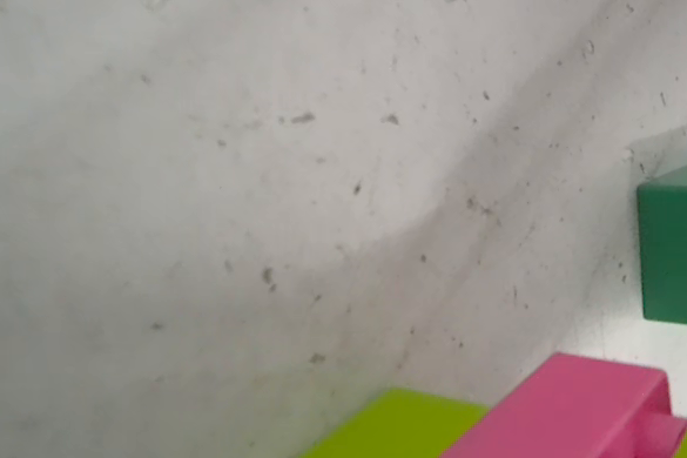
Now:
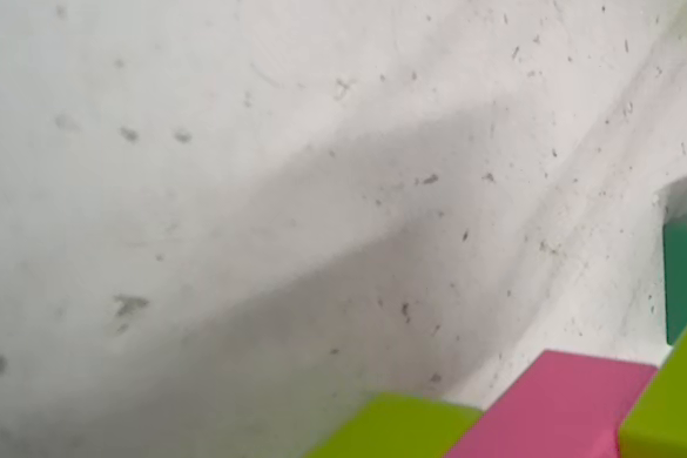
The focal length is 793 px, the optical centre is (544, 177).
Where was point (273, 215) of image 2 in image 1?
[54, 152]
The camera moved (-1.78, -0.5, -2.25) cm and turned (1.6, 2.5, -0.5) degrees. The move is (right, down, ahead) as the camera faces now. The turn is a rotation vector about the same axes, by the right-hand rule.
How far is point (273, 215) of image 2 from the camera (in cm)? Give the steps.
In image 1: (54, 152)
Lens distortion: small
With the camera's turn undone = (54, 152) rotated by (-1.6, -2.5, 0.5) degrees = (5, 169)
Disparity in x = 5 − 273 = -268 px
Pixels from centre = 5 − 544 = -539 px
Depth = (focal length × move right − pixels from centre × move ahead) ÷ disparity = (793 × (-1.78) − (-539) × (-2.25)) ÷ (-268) = (-1411.54 − 1212.75) ÷ (-268) = -2624.29 ÷ (-268) = 9.8 cm
